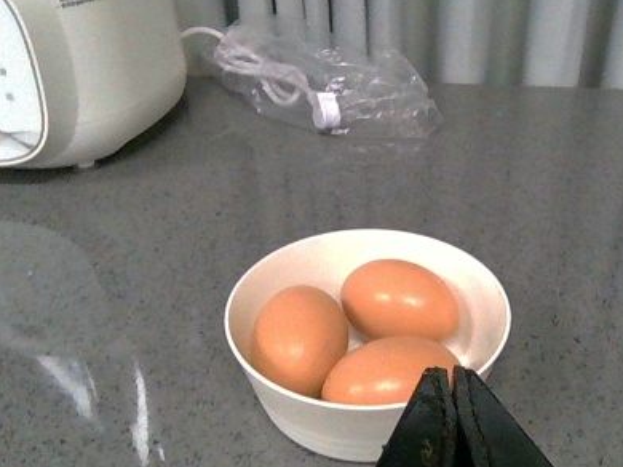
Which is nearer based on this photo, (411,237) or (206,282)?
(411,237)

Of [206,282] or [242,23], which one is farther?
[242,23]

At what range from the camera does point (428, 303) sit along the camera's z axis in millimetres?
284

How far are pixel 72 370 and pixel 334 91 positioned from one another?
1.078ft

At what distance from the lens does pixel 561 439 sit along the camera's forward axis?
25.7cm

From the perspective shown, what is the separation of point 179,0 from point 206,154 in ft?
0.716

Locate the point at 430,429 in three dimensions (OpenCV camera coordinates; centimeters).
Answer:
(1.5, 2.5, 8.1)

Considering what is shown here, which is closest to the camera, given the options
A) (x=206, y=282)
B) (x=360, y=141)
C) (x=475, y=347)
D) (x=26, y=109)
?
(x=475, y=347)

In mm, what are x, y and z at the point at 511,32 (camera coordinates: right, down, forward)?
(214, -214, 662)

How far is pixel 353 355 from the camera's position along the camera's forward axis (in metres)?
0.250

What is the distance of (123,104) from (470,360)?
1.089 ft

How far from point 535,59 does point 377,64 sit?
20.3 cm

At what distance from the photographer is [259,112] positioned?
61.0 centimetres

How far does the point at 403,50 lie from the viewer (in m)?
0.667

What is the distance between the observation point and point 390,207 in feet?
1.452

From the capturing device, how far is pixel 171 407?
291 mm

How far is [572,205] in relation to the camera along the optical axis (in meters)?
0.431

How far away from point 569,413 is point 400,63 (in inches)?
14.93

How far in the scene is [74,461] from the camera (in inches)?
10.57

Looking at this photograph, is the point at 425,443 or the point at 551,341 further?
the point at 551,341

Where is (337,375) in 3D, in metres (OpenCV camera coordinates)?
(0.011, 0.055, 0.248)

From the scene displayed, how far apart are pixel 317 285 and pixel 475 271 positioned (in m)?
0.077

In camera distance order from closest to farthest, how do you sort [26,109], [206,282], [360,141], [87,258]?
[206,282]
[87,258]
[26,109]
[360,141]
